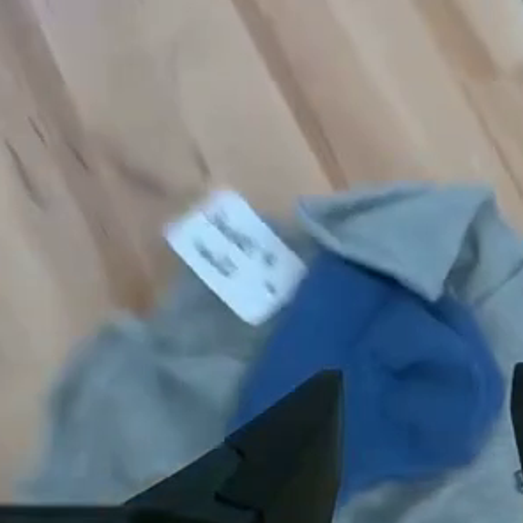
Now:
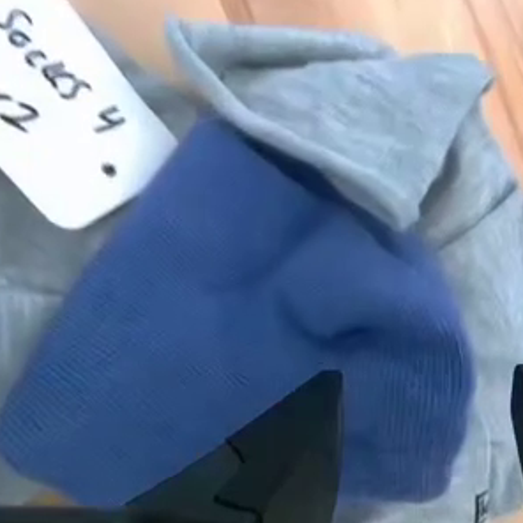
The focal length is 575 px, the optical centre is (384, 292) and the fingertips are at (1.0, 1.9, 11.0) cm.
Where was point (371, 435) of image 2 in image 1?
[426, 435]
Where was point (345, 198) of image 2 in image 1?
[401, 286]
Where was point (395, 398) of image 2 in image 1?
[440, 403]
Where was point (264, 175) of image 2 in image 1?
[355, 279]
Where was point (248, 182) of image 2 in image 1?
[346, 285]
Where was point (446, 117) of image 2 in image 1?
[456, 226]
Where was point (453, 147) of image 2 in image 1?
[472, 242]
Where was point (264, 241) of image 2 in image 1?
[357, 318]
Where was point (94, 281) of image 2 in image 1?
[267, 353]
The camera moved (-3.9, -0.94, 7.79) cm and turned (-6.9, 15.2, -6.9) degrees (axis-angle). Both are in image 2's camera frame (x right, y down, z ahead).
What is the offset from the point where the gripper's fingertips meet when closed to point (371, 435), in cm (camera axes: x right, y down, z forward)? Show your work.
Same point in image 1: (426, 435)
Lens distortion: small
With the camera's turn undone = (426, 435) rotated by (6.9, -15.2, 6.9) degrees = (260, 360)
Parallax in x = 260 - 371 = -111 px
Pixels from centre = 260 - 384 = -124 px
Depth = (focal length × move right - pixels from centre × move ahead) / parallax = (575 × (-3.9) - (-124) × 7.79) / (-111) = (-2242.5 - (-965.96)) / (-111) = -1276.54 / (-111) = 11.5 cm
Right of the camera = (x - centre x) × depth / focal length = (371 - 384) × 11.5 / 575 = -0.3 cm
Down from the camera = (y - centre y) × depth / focal length = (435 - 292) × 11.5 / 575 = 2.9 cm
From the fingertips = (right, down, depth) - fingertips = (-0.3, 2.9, 11.5) - (1.0, 1.9, 11.0) = (-1.3, 1.0, 0.5) cm
Between the fingers? maybe
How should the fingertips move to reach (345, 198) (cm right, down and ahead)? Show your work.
Same point in image 1: (401, 286)
Lens distortion: small
With the camera's turn undone = (401, 286) rotated by (6.9, -15.2, 6.9) degrees = (250, 208)
Parallax in x = 250 - 345 = -95 px
Pixels from centre = 250 - 384 = -134 px
Depth = (focal length × move right - pixels from centre × move ahead) / parallax = (575 × (-3.9) - (-134) × 7.79) / (-95) = (-2242.5 - (-1043.86)) / (-95) = -1198.64 / (-95) = 12.6 cm
Right of the camera = (x - centre x) × depth / focal length = (345 - 384) × 12.6 / 575 = -0.9 cm
Down from the camera = (y - centre y) × depth / focal length = (198 - 292) × 12.6 / 575 = -2.1 cm
From the fingertips = (right, down, depth) - fingertips = (-0.9, -2.1, 12.6) - (1.0, 1.9, 11.0) = (-1.9, -4.0, 1.6) cm
Between the fingers? no
